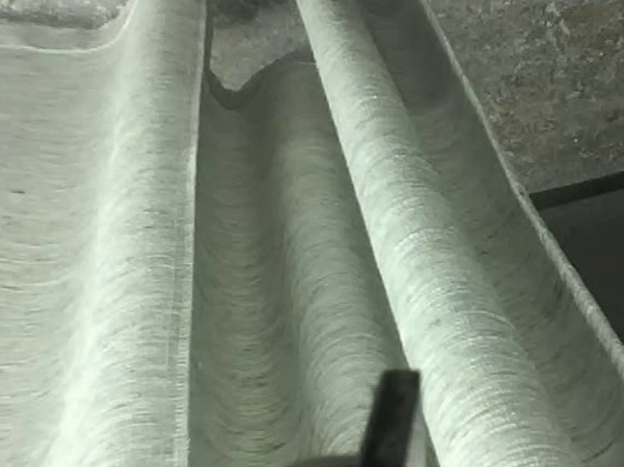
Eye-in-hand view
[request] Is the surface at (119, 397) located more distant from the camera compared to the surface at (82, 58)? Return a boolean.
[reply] False
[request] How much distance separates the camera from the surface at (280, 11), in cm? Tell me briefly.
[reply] Maybe 141cm.
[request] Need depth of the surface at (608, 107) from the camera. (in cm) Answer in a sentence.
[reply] It's roughly 151cm from the lens.
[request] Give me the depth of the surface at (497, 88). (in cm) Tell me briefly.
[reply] Roughly 148cm from the viewpoint.
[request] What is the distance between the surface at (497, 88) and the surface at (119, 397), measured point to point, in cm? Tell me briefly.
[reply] 113cm or so.
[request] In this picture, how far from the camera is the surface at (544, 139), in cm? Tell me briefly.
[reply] Somewhere near 153cm.
